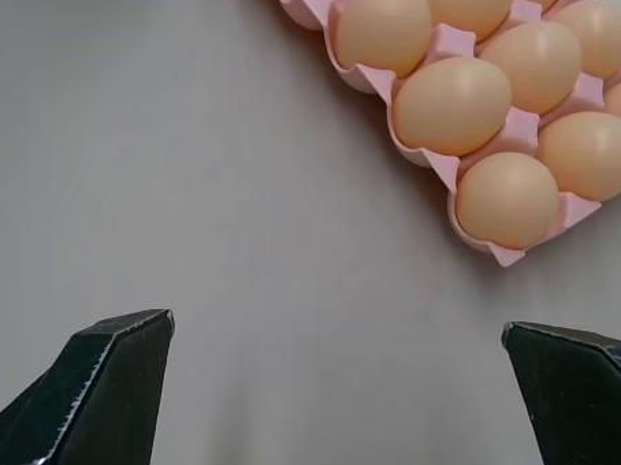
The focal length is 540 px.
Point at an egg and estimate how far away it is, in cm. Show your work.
Position in the image: (450, 107)
Edge pixels: (397, 94), (506, 116)
Span in pixels = sqrt((506 - 397)**2 + (116 - 94)**2) = 111 px
Physical span ~ 4.4 cm
Depth = focal length * physical span / span in pixels = 540 * 4.4 / 111 = 21.4 cm
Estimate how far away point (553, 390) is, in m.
0.09
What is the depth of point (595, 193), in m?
0.22
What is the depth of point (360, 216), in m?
0.23
